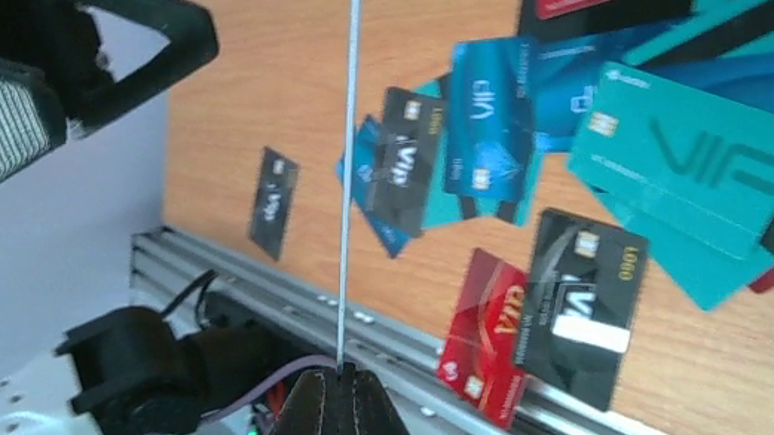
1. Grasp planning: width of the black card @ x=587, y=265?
2.0 in
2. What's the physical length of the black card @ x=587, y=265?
3.3 in
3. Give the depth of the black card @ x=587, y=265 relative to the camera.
10.8 in
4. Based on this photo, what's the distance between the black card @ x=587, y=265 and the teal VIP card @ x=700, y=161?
2.7 in
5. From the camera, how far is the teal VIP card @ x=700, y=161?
9.1 in
